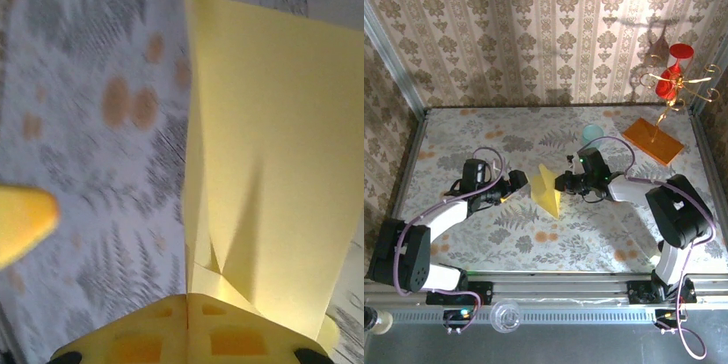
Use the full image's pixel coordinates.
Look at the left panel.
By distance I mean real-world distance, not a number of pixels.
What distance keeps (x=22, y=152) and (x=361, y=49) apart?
42.4 centimetres

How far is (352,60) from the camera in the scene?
11.5 centimetres

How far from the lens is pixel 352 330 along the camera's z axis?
128mm

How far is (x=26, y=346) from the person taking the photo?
41.5 cm

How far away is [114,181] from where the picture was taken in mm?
263

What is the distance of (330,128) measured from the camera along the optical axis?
120mm

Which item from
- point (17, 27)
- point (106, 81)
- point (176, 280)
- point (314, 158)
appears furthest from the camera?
point (17, 27)

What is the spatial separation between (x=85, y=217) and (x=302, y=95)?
0.746ft

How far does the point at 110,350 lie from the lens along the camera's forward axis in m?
0.066

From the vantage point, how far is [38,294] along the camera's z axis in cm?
38.6

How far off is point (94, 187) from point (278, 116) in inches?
7.85

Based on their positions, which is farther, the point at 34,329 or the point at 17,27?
the point at 17,27

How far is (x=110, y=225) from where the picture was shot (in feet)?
0.873

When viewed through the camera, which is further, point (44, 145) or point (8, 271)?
point (8, 271)

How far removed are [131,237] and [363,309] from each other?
15.7cm

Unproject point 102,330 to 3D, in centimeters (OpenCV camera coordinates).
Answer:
(-1.7, 3.1, 7.1)

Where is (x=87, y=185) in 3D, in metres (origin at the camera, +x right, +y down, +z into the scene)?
(-0.082, 0.003, 0.297)
